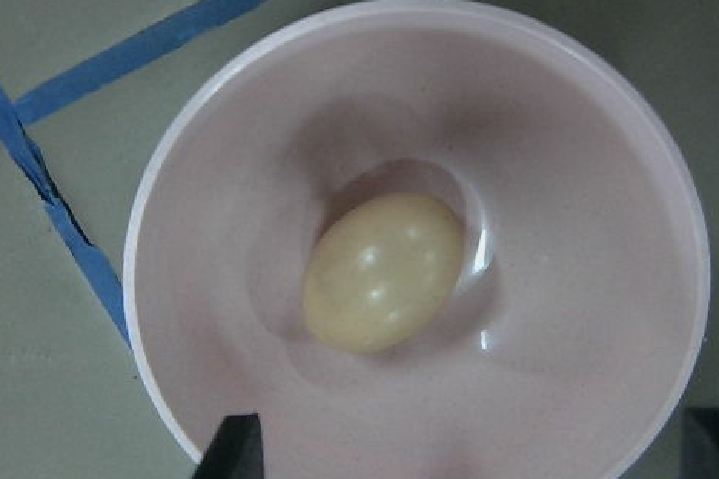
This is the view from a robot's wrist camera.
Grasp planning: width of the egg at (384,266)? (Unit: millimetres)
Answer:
Around 56 millimetres.
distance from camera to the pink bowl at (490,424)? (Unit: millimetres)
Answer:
Around 223 millimetres.
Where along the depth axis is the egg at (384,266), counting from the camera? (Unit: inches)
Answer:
Around 8.4 inches.
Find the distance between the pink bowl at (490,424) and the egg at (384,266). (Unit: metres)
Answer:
Around 0.061 metres.
